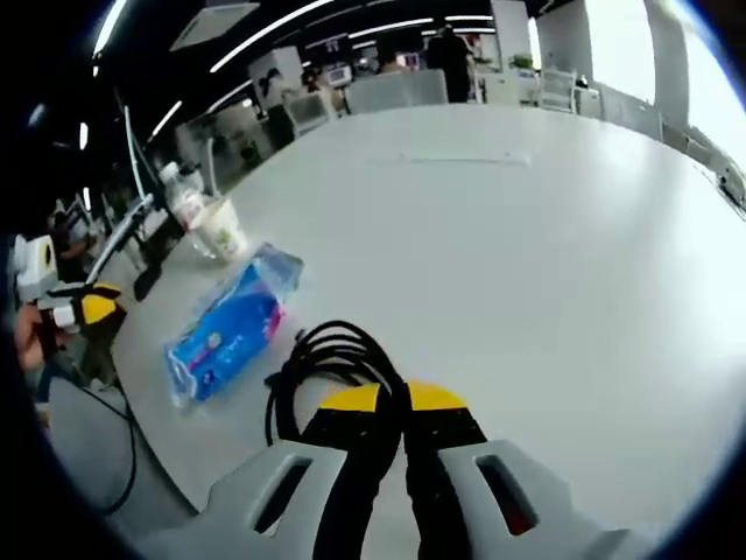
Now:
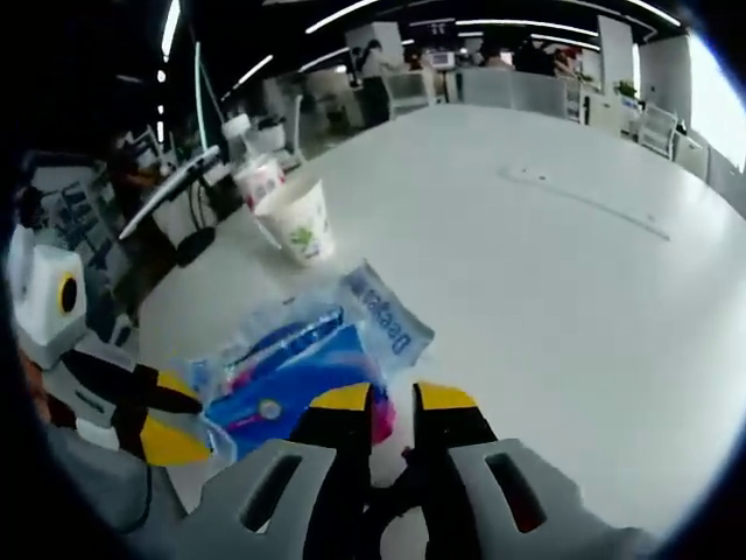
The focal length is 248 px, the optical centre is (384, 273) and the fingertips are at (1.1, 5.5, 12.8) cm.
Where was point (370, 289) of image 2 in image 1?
[266, 254]
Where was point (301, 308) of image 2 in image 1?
[228, 283]
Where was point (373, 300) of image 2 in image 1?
[268, 258]
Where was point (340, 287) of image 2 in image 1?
[251, 261]
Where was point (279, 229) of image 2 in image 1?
[208, 236]
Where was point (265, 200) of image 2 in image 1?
[195, 219]
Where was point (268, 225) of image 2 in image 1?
[201, 234]
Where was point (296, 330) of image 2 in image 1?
[226, 294]
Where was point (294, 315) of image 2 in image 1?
[224, 288]
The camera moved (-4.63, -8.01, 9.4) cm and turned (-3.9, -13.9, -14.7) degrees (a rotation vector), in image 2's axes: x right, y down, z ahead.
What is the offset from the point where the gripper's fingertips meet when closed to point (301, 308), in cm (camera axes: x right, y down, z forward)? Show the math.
Same point in image 1: (228, 283)
Lens distortion: too large to triangulate
Depth by eye: about 21.0 cm
Right of the camera: about -7.4 cm
Down from the camera: about 3.1 cm
Offset = (right, down, depth) - fingertips = (-7.4, 3.1, 21.0) - (1.1, 5.5, 12.8) = (-8.5, -2.4, 8.2) cm
Would closing now pinch that exact spot? no
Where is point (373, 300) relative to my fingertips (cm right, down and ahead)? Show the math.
Same point in image 1: (268, 258)
Lens distortion: small
Without the rotation = (268, 258) rotated by (3.9, 13.9, 14.7) degrees = (343, 223)
Disparity in y = 223 - 300 = -77 px
Pixels from centre = 223 - 273 = -50 px
Depth = (focal length * move down - pixels from centre * move ahead) / disparity = (248 * (-8.01) - (-50) * 9.4) / (-77) = (-1986.48 - (-470)) / (-77) = -1516.48 / (-77) = 19.7 cm
Right of the camera = (x - centre x) * depth / focal length = (373 - 384) * 19.7 / 248 = -0.9 cm
Down from the camera = (y - centre y) * depth / focal length = (300 - 273) * 19.7 / 248 = 2.1 cm
Offset = (right, down, depth) - fingertips = (-0.9, 2.1, 19.7) - (1.1, 5.5, 12.8) = (-2.0, -3.4, 6.9) cm
Would closing now pinch that exact spot? no
